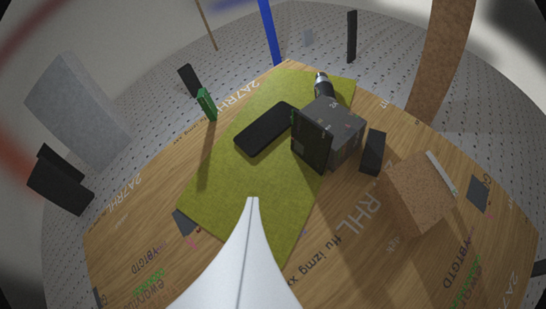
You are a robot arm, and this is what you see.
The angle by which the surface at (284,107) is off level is 0°.
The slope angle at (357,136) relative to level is 90°.
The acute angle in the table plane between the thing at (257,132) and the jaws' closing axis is 42°.
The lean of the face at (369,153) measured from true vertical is 90°.
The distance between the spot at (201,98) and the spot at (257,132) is 14.2 cm.
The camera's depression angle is 54°.
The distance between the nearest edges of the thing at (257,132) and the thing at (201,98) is 8.7 cm.
